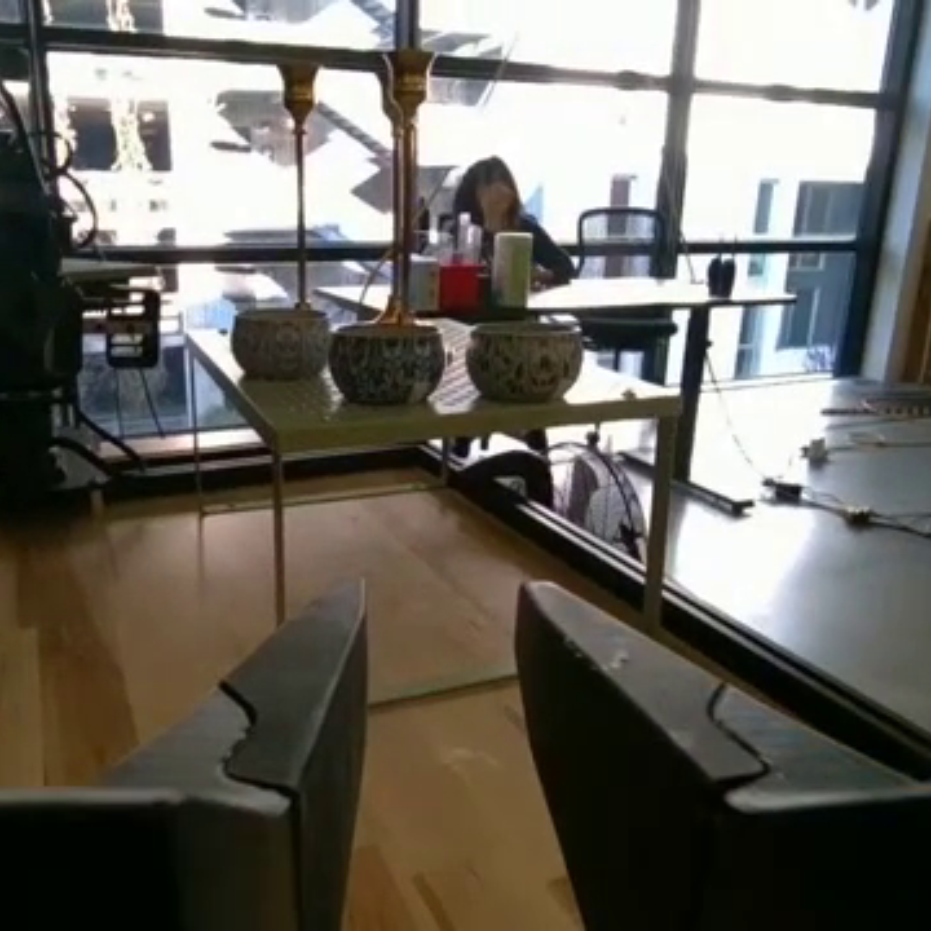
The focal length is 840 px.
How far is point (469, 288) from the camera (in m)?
2.59
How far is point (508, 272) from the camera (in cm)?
261.7
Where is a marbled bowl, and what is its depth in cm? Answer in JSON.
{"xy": [523, 358], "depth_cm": 42.7}
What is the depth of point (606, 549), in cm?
60.2
